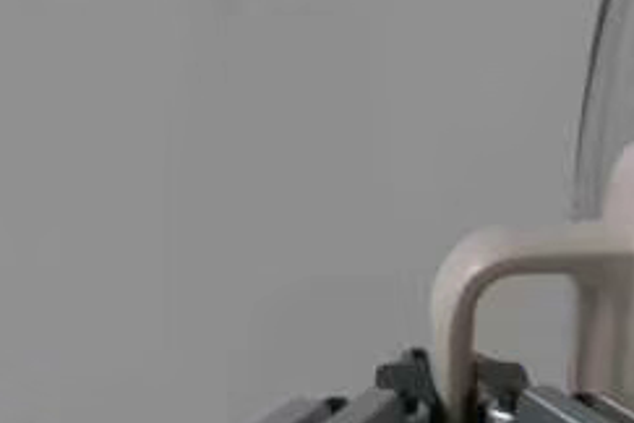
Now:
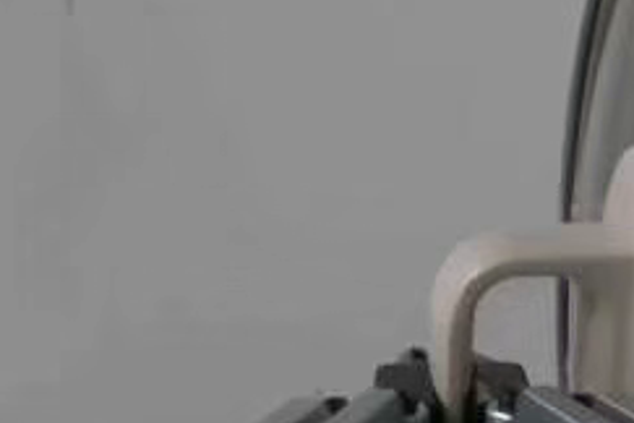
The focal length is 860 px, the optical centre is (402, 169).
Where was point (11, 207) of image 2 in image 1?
[155, 169]
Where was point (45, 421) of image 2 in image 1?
[175, 374]
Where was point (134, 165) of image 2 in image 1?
[272, 134]
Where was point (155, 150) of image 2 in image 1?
[293, 120]
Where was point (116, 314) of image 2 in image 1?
[247, 275]
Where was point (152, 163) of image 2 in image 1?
[289, 132]
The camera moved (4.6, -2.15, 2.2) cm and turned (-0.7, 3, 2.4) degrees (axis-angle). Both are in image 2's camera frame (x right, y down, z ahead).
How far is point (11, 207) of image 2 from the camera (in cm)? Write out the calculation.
In image 1: (155, 169)
Lens distortion: small
Without the rotation = (155, 169) rotated by (0.7, -3, -2.4) degrees = (105, 170)
Parallax in x = 105 - 11 = 94 px
Pixels from centre = 105 - 402 = -297 px
Depth = (focal length · move right - pixels from centre · move ahead) / parallax = (860 · 4.6 - (-297) · 2.2) / 94 = (3956 - (-653.4)) / 94 = 4609.4 / 94 = 49.0 cm
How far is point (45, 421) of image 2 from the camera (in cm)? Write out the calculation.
In image 1: (175, 374)
Lens distortion: small
Without the rotation = (175, 374) rotated by (0.7, -3, -2.4) degrees = (136, 376)
Parallax in x = 136 - 45 = 91 px
Pixels from centre = 136 - 402 = -266 px
Depth = (focal length · move right - pixels from centre · move ahead) / parallax = (860 · 4.6 - (-266) · 2.2) / 91 = (3956 - (-585.2)) / 91 = 4541.2 / 91 = 49.9 cm
